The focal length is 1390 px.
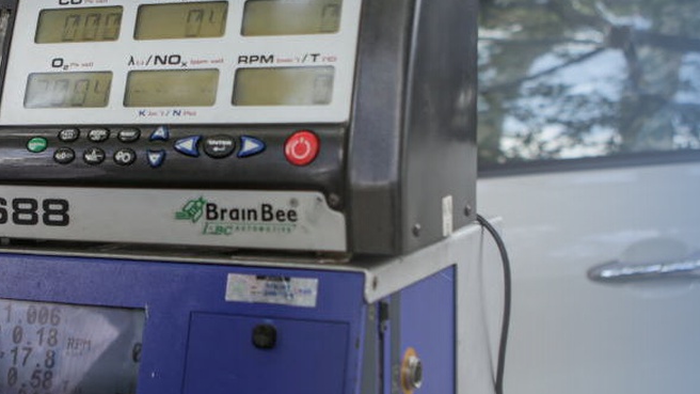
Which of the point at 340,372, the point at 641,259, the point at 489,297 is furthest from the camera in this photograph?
the point at 641,259

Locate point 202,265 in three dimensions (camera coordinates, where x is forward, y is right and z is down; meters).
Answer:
(1.42, -0.15, 0.07)

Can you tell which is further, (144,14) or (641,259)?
(641,259)

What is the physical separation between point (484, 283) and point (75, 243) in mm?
524

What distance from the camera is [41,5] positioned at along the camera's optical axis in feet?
5.20

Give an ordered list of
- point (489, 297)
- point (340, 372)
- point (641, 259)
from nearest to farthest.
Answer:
1. point (340, 372)
2. point (489, 297)
3. point (641, 259)

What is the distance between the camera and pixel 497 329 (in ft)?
6.00

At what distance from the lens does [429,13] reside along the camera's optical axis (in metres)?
1.45

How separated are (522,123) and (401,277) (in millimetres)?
1878

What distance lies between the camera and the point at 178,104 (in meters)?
1.48

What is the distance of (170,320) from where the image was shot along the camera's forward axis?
4.64 ft

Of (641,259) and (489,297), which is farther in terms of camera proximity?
(641,259)

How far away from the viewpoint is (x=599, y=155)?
10.3ft

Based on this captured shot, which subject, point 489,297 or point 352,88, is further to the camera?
point 489,297

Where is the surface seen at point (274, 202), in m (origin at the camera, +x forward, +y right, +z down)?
(1.41, -0.08, 0.01)

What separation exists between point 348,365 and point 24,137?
47cm

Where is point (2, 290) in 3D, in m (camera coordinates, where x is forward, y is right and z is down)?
(1.51, -0.38, 0.10)

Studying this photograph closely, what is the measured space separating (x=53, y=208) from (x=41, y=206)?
16 millimetres

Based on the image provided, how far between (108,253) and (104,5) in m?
0.29

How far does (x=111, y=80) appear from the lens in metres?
1.52

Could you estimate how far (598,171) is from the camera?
307 cm

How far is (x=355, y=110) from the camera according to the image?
1382 millimetres

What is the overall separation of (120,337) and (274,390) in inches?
7.8
